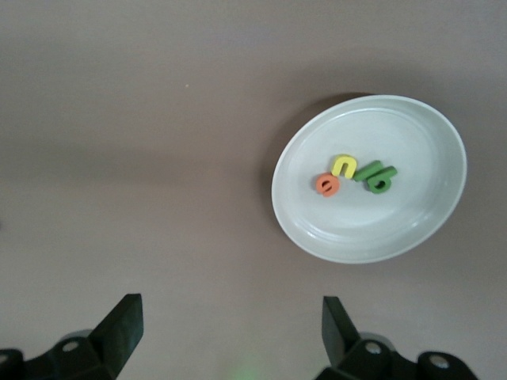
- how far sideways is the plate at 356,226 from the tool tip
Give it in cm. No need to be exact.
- Right by 13 cm.
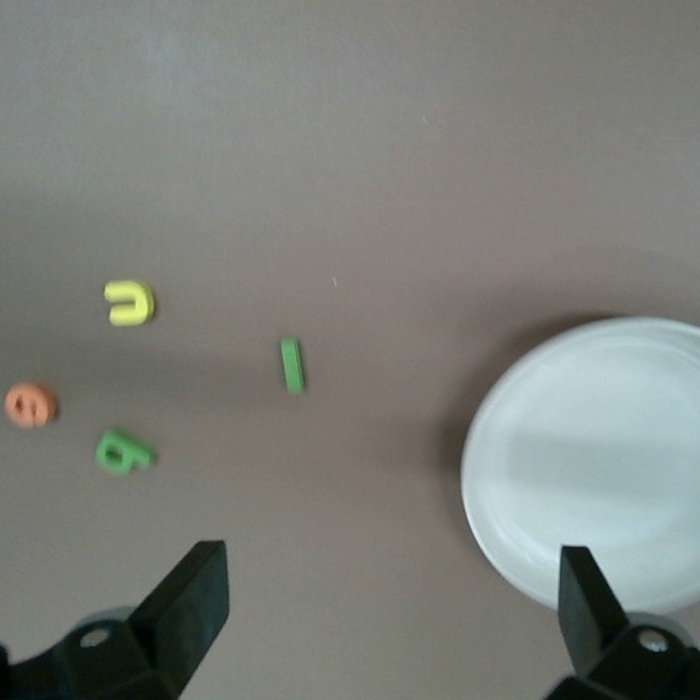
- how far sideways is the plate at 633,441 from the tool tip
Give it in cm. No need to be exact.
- Right by 14 cm.
